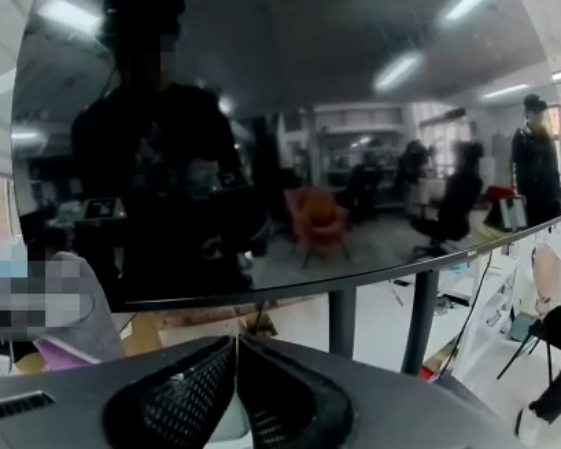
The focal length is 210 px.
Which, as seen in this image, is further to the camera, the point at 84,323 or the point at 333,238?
the point at 333,238

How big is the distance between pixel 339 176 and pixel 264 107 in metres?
0.104

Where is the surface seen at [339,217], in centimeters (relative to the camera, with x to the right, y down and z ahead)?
(6.4, -0.8, 22.5)

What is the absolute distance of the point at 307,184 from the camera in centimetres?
21.4

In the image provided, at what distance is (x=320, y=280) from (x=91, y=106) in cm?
32.5

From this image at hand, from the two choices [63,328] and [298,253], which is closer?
[63,328]

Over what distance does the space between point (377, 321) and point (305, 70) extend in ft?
3.035

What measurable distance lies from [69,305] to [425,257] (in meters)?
0.400

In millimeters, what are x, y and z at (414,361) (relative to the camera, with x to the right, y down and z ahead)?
(353, 332, 434)

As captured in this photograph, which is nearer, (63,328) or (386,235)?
(63,328)

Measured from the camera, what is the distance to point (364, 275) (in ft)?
0.786

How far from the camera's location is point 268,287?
0.221 m

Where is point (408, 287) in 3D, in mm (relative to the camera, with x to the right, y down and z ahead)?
(753, 352, 1130)

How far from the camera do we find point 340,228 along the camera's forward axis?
0.227 meters

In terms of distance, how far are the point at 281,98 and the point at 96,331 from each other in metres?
0.296

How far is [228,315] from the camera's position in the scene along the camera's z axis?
0.975 meters

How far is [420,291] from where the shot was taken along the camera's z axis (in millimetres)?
420

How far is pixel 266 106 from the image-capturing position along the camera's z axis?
195mm

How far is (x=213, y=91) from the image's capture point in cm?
18.2

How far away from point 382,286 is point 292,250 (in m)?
1.210

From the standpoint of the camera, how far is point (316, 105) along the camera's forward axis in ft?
0.670
